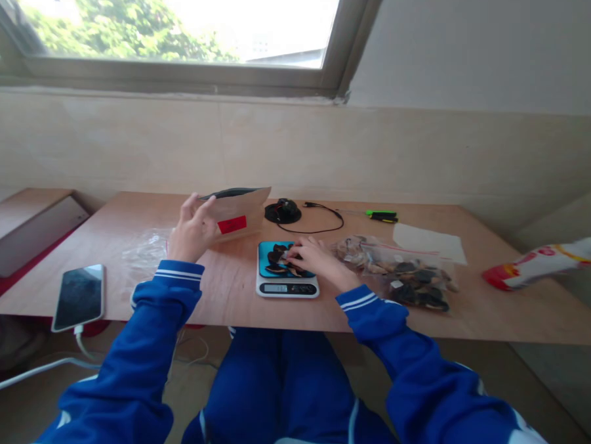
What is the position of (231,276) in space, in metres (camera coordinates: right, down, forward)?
(-0.151, 0.169, 0.472)

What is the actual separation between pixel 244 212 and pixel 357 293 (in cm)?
29.0

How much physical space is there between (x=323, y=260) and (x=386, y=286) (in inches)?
7.72

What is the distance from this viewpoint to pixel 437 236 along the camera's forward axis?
27.26 inches

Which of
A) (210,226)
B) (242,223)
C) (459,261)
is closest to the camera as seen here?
(210,226)

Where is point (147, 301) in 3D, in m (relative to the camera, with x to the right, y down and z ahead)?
(-0.193, 0.139, 0.248)

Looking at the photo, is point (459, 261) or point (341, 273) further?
point (459, 261)

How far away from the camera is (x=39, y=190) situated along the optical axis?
0.572m

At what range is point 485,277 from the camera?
1.882ft

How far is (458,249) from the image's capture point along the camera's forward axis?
2.140 ft

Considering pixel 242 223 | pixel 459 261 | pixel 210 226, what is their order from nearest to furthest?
pixel 210 226 < pixel 242 223 < pixel 459 261

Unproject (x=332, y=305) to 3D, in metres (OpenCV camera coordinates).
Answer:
(0.072, 0.228, 0.454)

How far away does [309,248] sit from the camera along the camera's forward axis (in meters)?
0.420

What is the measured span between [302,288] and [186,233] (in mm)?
290

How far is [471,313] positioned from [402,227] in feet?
0.997

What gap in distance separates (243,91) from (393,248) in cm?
60.7

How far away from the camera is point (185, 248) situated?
0.997 feet

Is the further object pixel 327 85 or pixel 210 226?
pixel 327 85

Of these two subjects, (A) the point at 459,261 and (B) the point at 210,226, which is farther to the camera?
(A) the point at 459,261

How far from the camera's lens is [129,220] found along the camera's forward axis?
1.786ft

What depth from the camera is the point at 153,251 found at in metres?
0.477

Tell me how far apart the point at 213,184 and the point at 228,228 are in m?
0.301

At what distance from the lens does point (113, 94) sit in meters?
0.422
